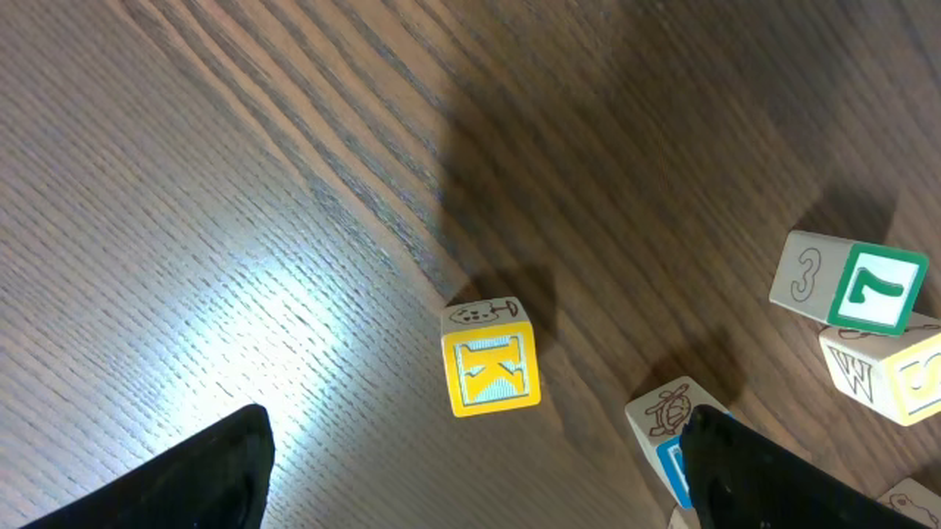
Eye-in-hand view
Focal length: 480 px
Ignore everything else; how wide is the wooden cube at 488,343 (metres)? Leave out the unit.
0.030
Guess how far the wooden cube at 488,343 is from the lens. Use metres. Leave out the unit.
0.154
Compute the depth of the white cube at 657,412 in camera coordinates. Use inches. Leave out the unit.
7.2
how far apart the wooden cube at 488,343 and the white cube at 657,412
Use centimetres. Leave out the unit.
7.9
